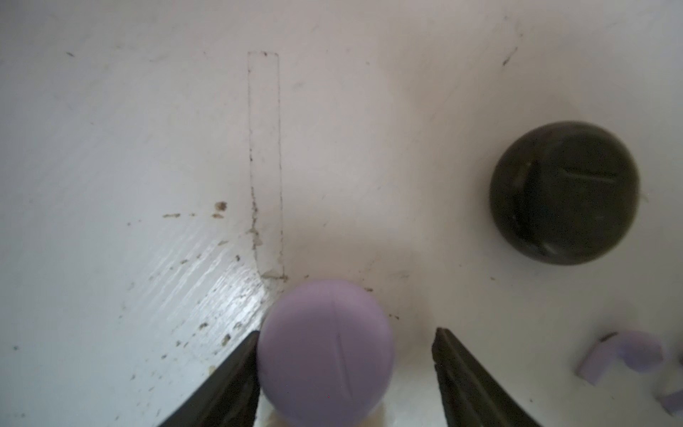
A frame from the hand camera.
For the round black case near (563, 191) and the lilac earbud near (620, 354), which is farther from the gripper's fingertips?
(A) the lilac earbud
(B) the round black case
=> A
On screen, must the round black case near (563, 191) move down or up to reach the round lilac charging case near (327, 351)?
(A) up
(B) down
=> B
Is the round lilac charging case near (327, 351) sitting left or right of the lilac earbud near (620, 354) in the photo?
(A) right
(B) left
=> B
